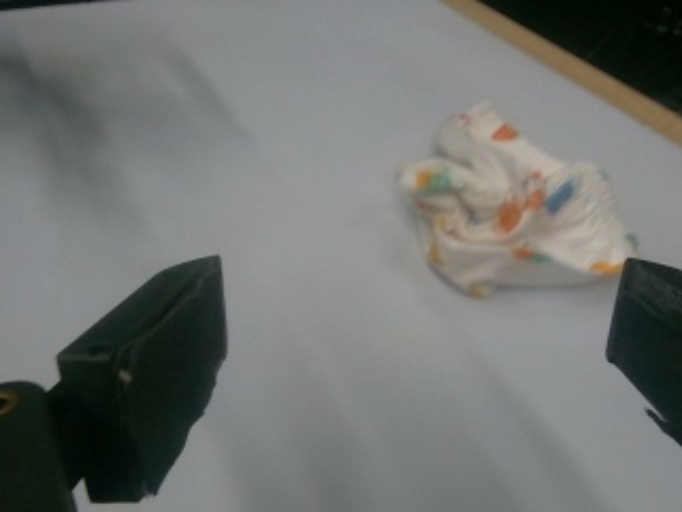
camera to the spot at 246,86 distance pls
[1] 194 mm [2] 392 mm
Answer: [2] 392 mm
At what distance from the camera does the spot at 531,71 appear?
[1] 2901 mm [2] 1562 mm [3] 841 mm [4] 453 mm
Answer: [4] 453 mm
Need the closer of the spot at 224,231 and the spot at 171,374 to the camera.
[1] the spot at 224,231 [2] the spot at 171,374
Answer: [2] the spot at 171,374
